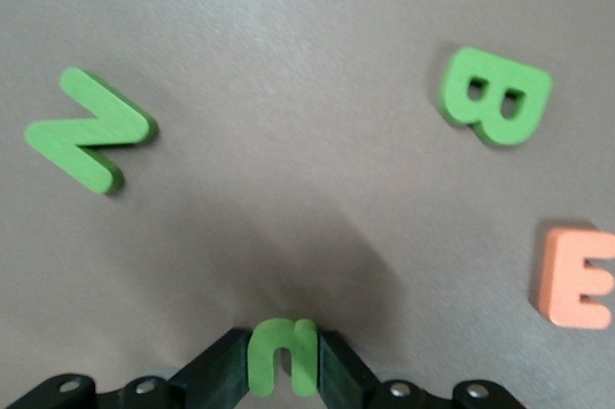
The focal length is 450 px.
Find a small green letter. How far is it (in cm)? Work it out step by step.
Position in the image: (500, 79)
Edge pixels: (442, 83), (541, 115)
Size in pixels = sqrt((541 - 442)^2 + (115 - 83)^2) = 104 px
True size: about 3.2 cm
Depth = focal length * true size / size in pixels = 450 * 3.2 / 104 = 13.8 cm
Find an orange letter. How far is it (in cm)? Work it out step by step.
Position in the image: (573, 280)
Edge pixels: (573, 326), (585, 230)
Size in pixels = sqrt((585 - 573)^2 + (326 - 230)^2) = 97 px
True size: about 3.2 cm
Depth = focal length * true size / size in pixels = 450 * 3.2 / 97 = 14.8 cm
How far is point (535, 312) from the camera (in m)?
0.15
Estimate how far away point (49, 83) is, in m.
0.14
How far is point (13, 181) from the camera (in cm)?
14.7
